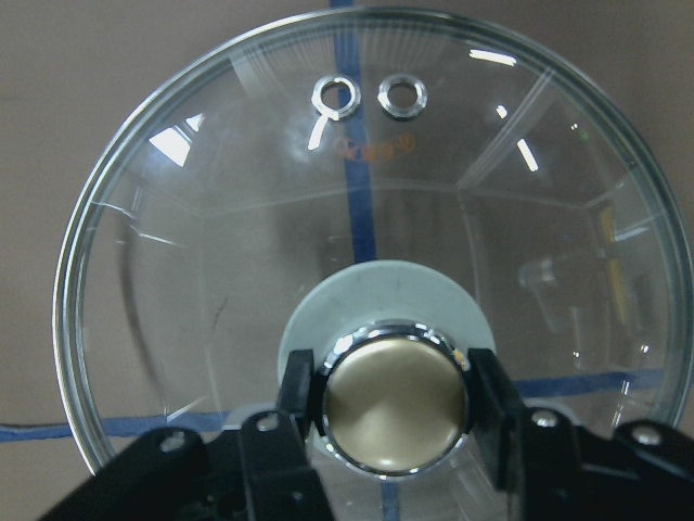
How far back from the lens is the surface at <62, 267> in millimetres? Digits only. 180
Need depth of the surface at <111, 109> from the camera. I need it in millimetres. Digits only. 220
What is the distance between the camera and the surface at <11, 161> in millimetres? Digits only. 224
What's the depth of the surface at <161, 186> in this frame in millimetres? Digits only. 221
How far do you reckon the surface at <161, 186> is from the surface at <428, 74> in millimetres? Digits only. 125
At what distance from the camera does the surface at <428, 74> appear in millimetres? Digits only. 213
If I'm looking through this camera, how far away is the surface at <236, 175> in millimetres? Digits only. 224
